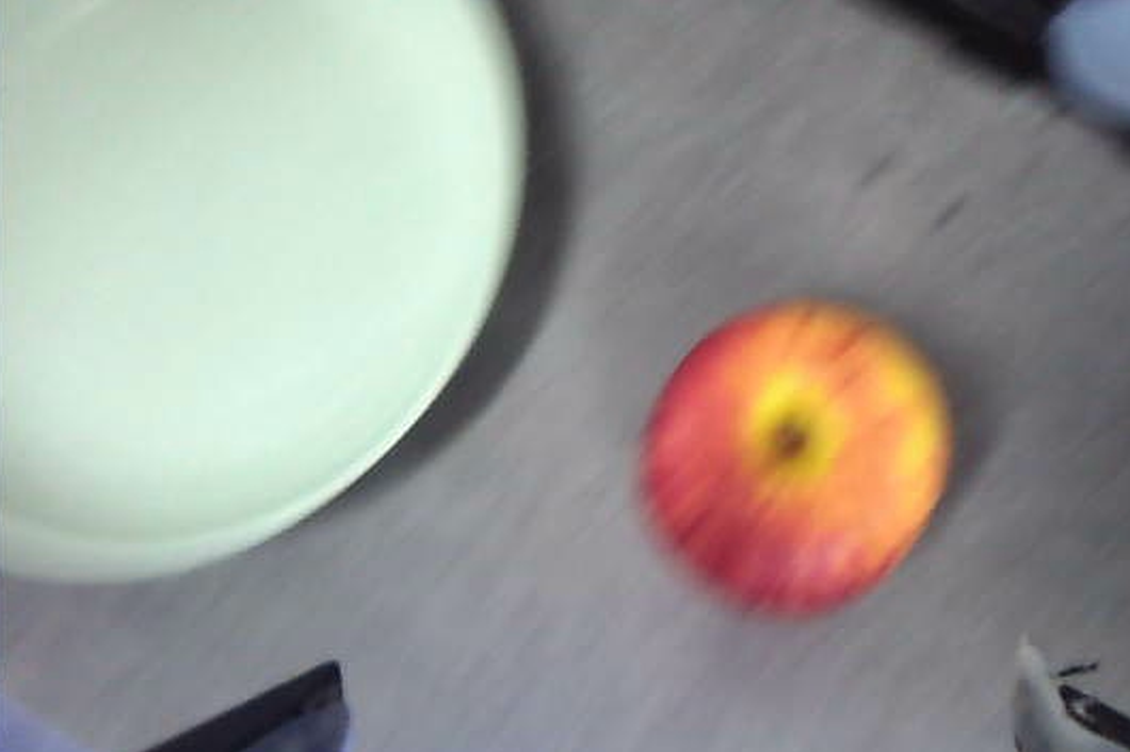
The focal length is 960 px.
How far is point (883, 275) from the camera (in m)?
0.278
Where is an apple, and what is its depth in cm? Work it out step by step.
Position in the image: (798, 435)
Edges: (680, 364), (914, 539)
Size in the image = √((914 − 680)² + (539 − 364)²) = 292 px
Physical size ≈ 6.6 cm
Depth = focal length × physical size ÷ size in the image = 960 × 6.6 ÷ 292 = 21.7 cm
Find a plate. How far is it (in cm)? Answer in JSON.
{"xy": [259, 199], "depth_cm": 28.4}
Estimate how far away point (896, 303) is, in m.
0.277
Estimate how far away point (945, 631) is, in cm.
26.9
